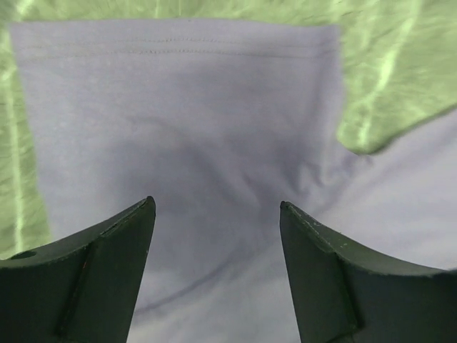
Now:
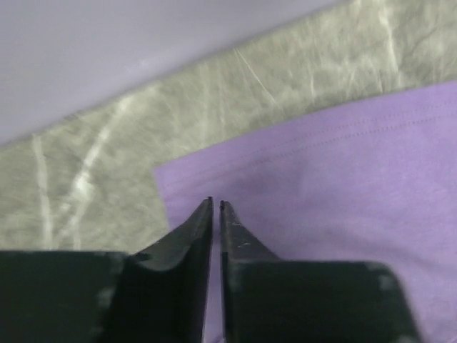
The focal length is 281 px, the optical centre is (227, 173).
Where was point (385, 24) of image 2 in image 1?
out of view
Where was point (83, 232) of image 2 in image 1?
[17, 91]
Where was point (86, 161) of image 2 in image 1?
[18, 6]
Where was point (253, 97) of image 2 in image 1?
out of view
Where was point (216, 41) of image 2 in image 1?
out of view
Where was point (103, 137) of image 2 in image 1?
out of view
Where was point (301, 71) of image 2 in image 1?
out of view
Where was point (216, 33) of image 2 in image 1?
out of view
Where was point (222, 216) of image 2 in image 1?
on the gripper
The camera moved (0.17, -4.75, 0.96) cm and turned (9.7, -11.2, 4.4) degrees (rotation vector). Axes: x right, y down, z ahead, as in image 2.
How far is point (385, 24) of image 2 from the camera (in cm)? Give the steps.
Same point in image 1: out of view, so can't triangulate
Estimated depth ≈ 16.0 cm
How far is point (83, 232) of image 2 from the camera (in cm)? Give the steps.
Same point in image 1: (17, 91)
Lens distortion: small
Without the rotation = (17, 91) rotated by (-9.7, 11.2, -4.4) degrees = (94, 159)
Parallax in y = 159 − 232 = -73 px
Pixels from centre = 159 − 173 = -14 px
Depth = (focal length × move down − pixels from centre × move ahead) ÷ parallax = (281 × (-4.75) − (-14) × 0.96) ÷ (-73) = (-1334.75 − (-13.44)) ÷ (-73) = -1321.31 ÷ (-73) = 18.1 cm
